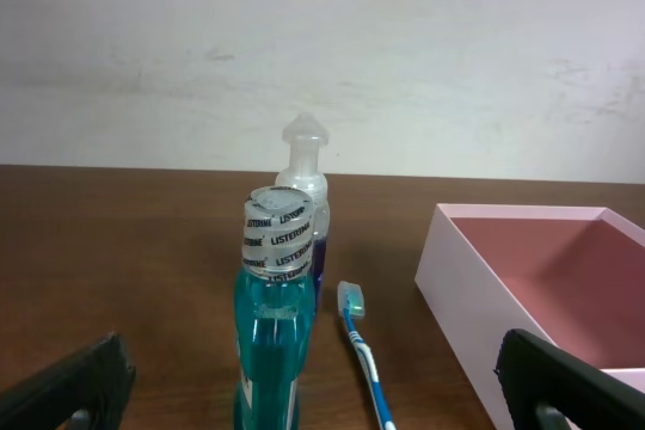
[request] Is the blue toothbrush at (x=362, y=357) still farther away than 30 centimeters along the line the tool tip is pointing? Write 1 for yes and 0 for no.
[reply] 0
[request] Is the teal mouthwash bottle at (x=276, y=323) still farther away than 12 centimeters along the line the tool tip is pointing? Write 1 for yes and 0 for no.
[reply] 0
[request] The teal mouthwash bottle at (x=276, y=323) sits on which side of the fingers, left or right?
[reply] Left.
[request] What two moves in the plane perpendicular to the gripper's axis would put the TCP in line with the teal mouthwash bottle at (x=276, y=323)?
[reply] Left: 1.7 centimeters; down: 4.1 centimeters.
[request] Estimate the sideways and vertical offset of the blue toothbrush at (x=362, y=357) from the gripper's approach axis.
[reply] Right: 3.5 centimeters; down: 16.5 centimeters.
